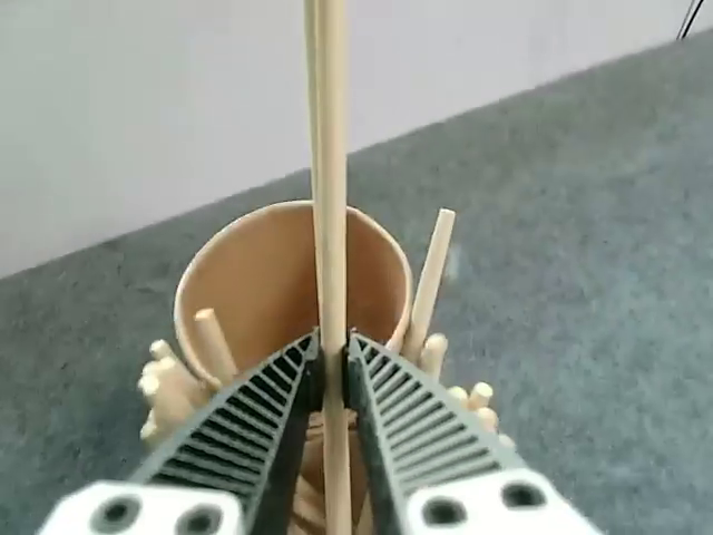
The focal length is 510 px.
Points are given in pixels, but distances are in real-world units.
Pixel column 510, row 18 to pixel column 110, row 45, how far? approx. 39.7 cm
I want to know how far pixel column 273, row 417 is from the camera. approx. 10.0 cm
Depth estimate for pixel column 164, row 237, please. approx. 46.5 cm
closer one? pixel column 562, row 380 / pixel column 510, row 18 pixel column 562, row 380
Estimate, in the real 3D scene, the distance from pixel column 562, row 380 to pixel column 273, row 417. approx. 29.7 cm
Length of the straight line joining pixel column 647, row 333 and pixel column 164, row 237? approx. 40.5 cm
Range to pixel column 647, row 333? approx. 37.2 cm
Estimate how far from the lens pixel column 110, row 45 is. approx. 38.8 cm
